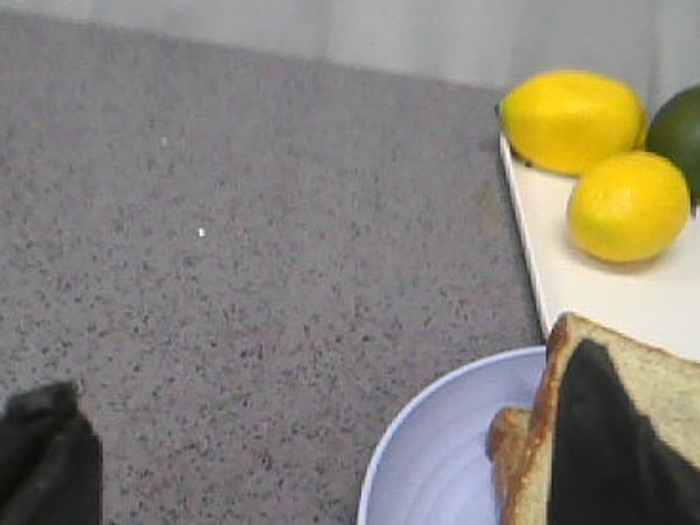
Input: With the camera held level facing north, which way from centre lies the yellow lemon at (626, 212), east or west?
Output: East.
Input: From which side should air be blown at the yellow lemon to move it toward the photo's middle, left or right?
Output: Right.
